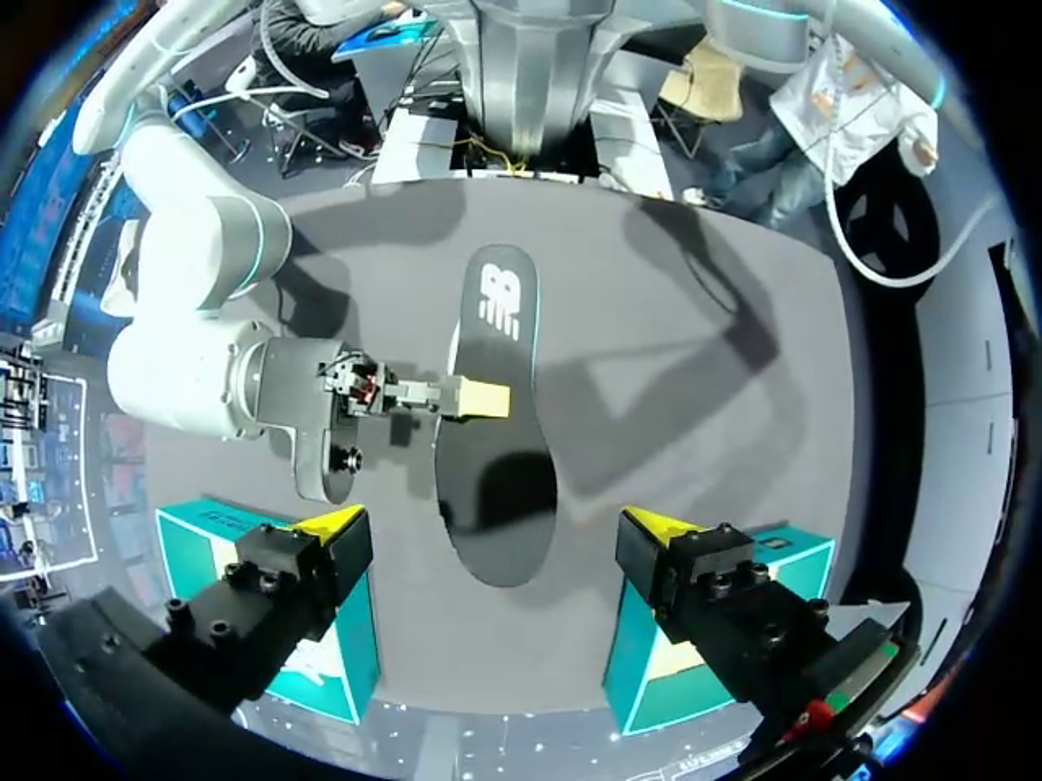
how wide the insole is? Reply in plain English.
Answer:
The width of the insole is 6.8 cm.
